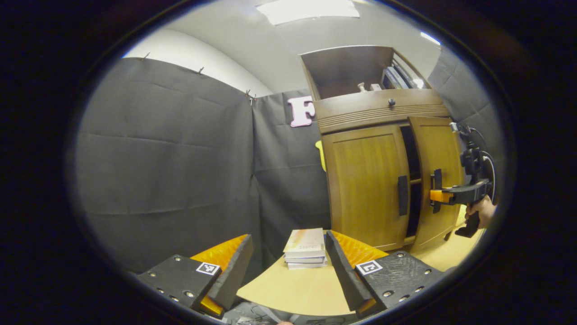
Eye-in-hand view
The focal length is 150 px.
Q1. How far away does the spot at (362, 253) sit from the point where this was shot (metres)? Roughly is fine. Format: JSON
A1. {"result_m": 0.07}

